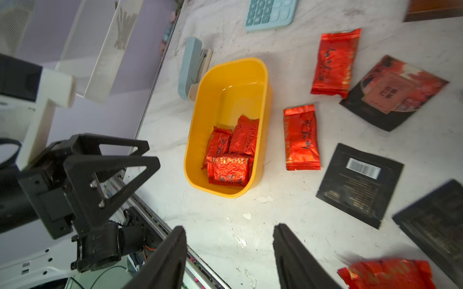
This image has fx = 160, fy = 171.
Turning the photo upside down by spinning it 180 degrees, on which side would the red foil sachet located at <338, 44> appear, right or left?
Left

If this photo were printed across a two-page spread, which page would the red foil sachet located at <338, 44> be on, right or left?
Right

